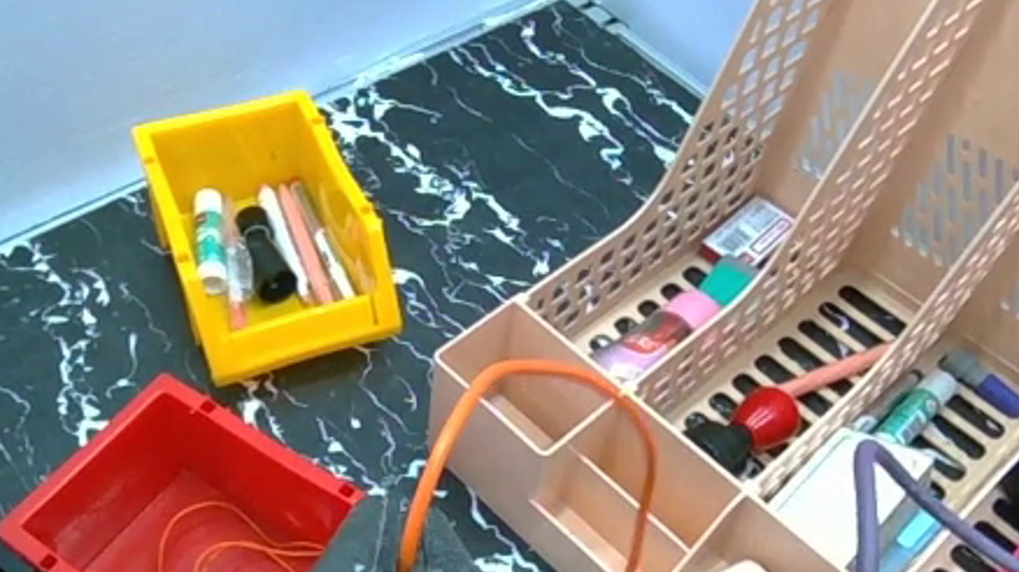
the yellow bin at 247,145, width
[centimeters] That'd be about 12.1 cm.
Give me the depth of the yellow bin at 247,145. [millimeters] That's 681 mm.
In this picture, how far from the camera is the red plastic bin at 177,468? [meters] Looks like 0.574 m.
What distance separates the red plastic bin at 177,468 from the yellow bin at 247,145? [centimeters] They're about 23.8 cm apart.
